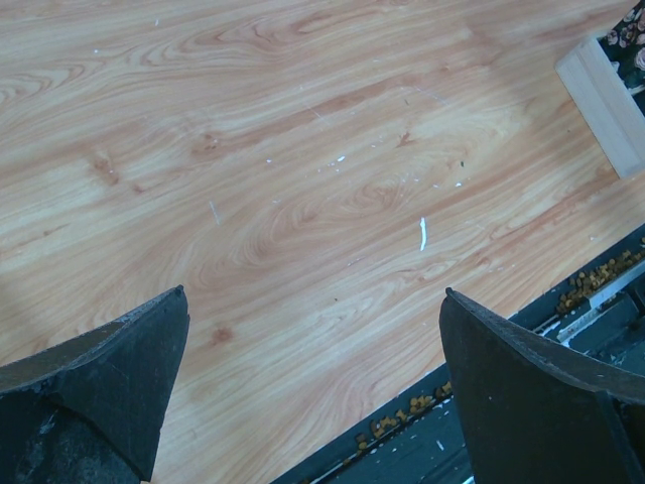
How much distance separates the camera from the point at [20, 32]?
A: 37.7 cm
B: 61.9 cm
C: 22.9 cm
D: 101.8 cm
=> A
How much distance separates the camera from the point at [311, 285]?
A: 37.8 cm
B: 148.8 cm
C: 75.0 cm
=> A
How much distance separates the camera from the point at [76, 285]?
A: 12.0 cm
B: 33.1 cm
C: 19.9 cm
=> B
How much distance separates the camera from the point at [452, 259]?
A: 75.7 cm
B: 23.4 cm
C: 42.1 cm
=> C
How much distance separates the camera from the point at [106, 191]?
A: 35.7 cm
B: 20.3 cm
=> A
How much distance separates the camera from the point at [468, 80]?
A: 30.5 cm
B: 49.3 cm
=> B
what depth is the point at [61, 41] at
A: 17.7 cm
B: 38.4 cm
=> B
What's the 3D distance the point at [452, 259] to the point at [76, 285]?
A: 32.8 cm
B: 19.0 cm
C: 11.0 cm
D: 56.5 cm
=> A
